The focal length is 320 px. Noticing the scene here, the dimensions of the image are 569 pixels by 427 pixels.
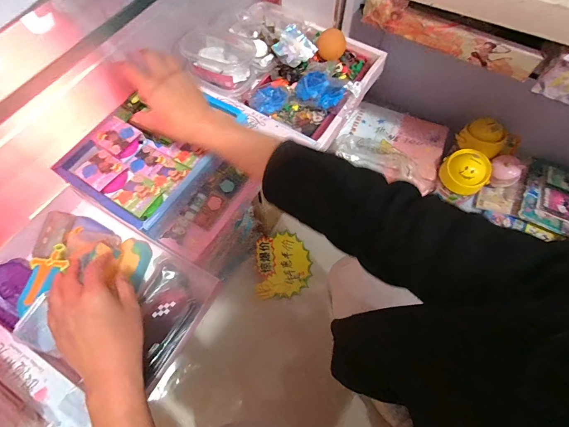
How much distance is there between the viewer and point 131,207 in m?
0.409

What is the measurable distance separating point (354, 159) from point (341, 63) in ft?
0.874

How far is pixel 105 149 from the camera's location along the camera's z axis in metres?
0.455

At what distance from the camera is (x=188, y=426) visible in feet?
2.575

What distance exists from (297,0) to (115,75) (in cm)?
37.9

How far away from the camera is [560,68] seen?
460 mm

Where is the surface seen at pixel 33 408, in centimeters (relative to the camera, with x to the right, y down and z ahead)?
(-27.0, 21.0, 34.7)

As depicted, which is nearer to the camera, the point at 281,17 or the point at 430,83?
the point at 281,17

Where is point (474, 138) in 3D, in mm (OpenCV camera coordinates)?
(472, -186, 804)

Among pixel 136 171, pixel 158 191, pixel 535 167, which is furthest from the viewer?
pixel 535 167

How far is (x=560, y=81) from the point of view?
1.553 ft

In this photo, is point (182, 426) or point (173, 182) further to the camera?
point (182, 426)

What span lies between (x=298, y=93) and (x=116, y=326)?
0.449m

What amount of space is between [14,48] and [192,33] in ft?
0.948

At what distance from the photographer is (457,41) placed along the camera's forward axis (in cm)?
51.1

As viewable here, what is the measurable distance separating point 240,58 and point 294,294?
2.019 feet

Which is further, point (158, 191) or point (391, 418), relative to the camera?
point (391, 418)

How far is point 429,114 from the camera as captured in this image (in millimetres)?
1061

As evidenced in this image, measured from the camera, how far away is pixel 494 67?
52.1 cm

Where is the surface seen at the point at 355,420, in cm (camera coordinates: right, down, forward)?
(16.7, 48.5, 75.7)

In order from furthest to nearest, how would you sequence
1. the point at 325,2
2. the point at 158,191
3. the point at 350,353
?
the point at 325,2 → the point at 350,353 → the point at 158,191

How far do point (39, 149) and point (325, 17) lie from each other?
0.543 meters

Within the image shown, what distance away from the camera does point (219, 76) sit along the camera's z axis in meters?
0.543
